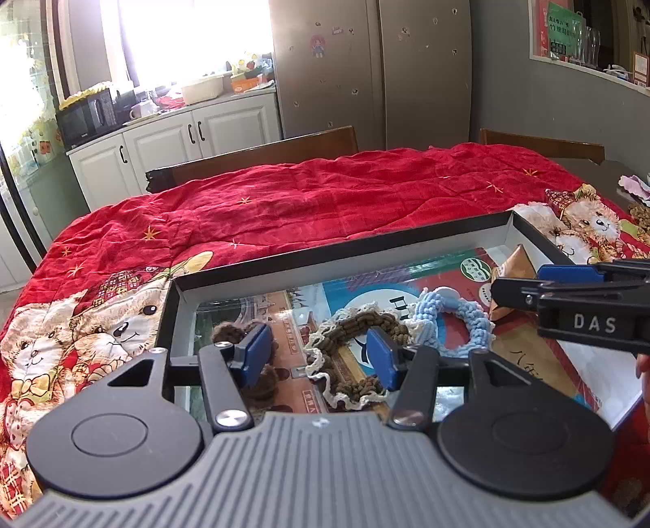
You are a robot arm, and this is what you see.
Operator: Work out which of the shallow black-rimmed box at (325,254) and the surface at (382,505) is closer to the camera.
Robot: the surface at (382,505)
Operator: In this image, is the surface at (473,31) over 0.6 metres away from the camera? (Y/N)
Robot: Y
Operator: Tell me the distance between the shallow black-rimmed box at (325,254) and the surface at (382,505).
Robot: around 0.209 metres
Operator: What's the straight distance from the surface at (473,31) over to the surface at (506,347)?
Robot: around 1.565 metres
